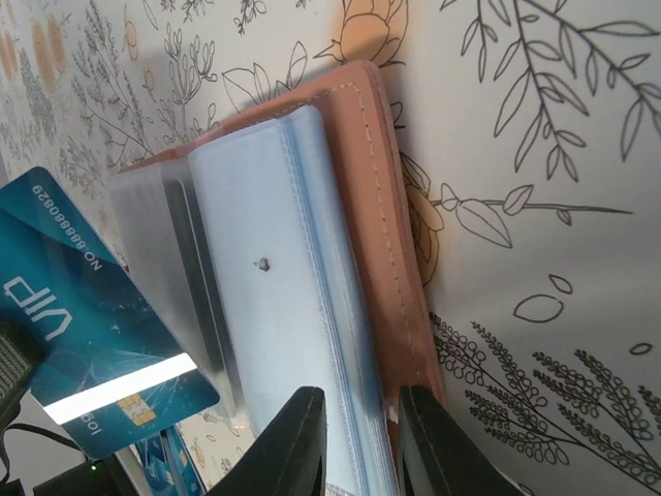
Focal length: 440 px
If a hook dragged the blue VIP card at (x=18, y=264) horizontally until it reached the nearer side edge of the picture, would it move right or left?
Left.
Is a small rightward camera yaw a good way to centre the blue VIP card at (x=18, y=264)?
No.
